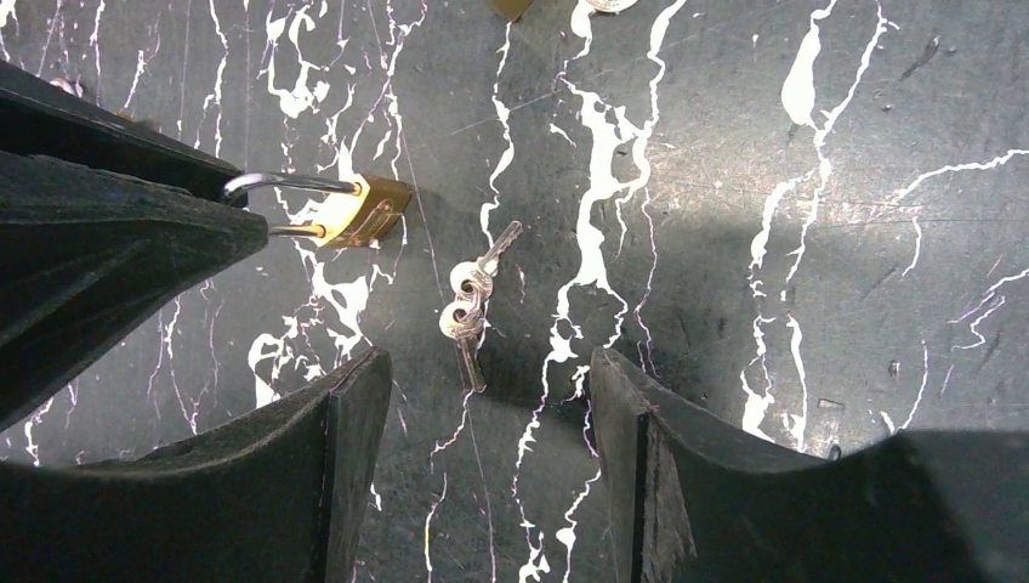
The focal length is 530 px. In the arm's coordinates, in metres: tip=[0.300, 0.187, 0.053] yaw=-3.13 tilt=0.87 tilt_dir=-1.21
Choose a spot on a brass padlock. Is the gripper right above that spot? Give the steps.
Brass padlock: at (362, 207)
Spot straight below the gripper: (533, 338)
Gap right in the image ≈ -0.052 m
Gap up in the image ≈ 0.046 m
Image right, in the arm's axes = (cos(yaw), sin(yaw)) = (cos(-3.13), sin(-3.13)) = (-1.000, -0.012)
Image up, in the arm's axes = (-sin(yaw), cos(yaw)) = (0.012, -1.000)
Move = gap right × image right + gap up × image up = -0.052 × (-1.000, -0.012) + 0.046 × (0.012, -1.000) = (0.053, -0.045) m
Target = tip + move = (0.300, 0.187) + (0.053, -0.045) = (0.353, 0.142) m
Distance to move = √(0.053² + (-0.045)²) = 0.070 m
Lined up (within 0.02 m)? 0.070 ≥ 0.02, so no
